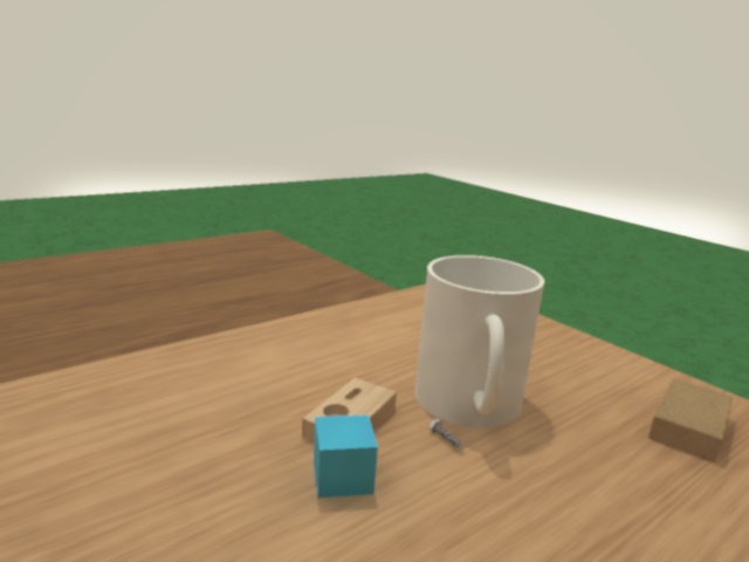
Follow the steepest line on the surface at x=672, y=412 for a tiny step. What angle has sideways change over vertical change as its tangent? 90°
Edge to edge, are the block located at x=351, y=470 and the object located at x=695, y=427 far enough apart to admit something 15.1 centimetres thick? yes
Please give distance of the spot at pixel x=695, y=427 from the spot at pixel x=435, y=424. 19.0 centimetres
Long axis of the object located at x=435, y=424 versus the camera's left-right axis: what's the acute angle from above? 58°
